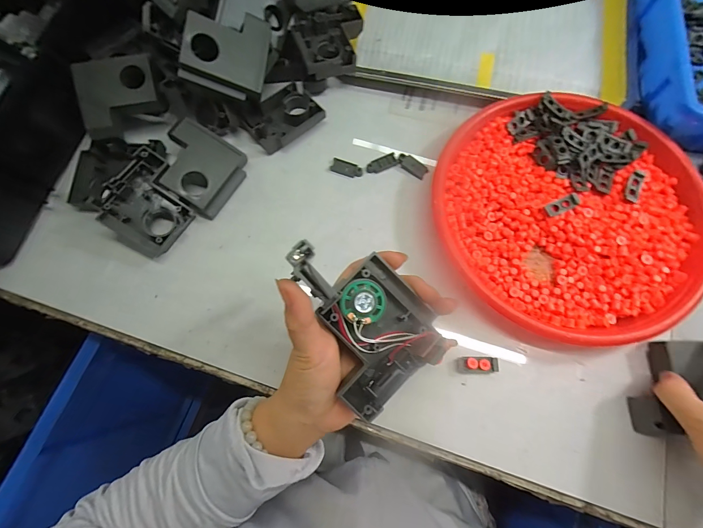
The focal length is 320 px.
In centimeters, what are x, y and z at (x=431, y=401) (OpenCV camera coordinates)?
(7.1, 12.3, 28.9)

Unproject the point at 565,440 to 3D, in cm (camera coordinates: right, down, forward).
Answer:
(18.2, 15.0, 27.5)

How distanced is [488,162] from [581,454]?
27.5cm

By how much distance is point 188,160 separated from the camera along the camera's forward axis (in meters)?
0.321

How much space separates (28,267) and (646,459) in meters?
0.612

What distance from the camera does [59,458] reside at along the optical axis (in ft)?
1.283

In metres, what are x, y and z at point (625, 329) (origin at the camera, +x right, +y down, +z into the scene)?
(0.237, 0.056, 0.280)

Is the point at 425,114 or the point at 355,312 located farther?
the point at 425,114

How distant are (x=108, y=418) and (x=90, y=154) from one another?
0.336 meters

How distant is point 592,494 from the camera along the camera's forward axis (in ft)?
0.870

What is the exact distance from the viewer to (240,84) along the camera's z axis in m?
0.314

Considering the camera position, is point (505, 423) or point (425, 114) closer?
point (505, 423)

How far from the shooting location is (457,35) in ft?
1.323

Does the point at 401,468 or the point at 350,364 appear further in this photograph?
the point at 401,468

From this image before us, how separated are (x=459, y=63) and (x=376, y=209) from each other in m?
0.215

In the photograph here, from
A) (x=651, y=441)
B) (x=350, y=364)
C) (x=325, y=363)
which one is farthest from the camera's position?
(x=651, y=441)

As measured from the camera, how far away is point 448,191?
0.325 metres

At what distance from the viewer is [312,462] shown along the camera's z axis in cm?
24.8

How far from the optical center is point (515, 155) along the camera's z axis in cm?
33.8

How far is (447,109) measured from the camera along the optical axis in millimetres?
381

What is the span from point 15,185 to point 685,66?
2.196 feet

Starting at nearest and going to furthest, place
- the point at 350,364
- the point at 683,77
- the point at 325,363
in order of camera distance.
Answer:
the point at 325,363
the point at 350,364
the point at 683,77

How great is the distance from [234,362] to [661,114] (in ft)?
1.649
